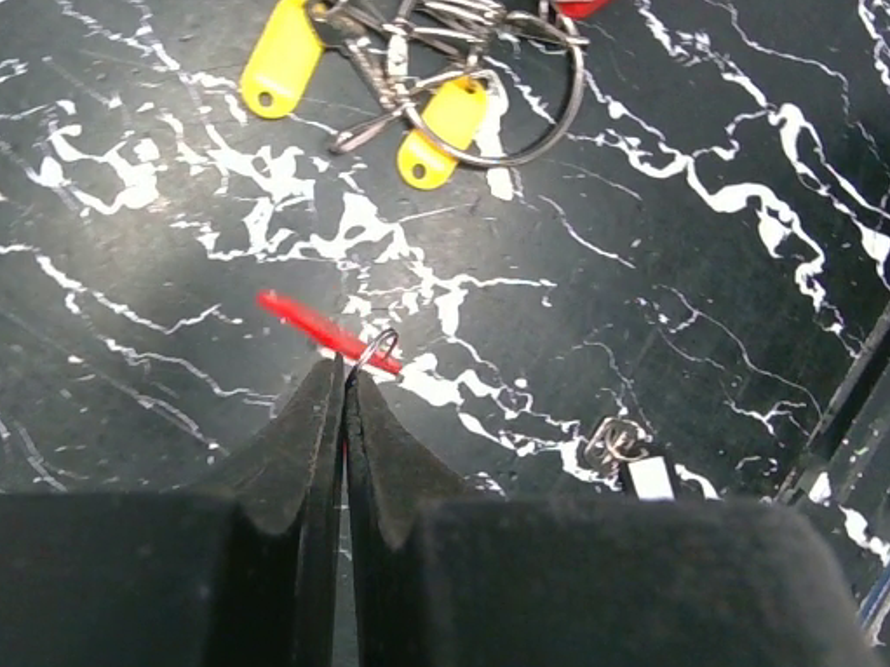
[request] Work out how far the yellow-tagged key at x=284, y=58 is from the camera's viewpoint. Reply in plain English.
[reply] The camera is separated from the yellow-tagged key at x=284, y=58 by 25.2 centimeters.
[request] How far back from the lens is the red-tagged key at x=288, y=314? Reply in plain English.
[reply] The range from the camera to the red-tagged key at x=288, y=314 is 25.9 centimeters.
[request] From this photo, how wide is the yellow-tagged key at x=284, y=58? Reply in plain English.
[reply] The yellow-tagged key at x=284, y=58 measures 2.2 centimeters across.
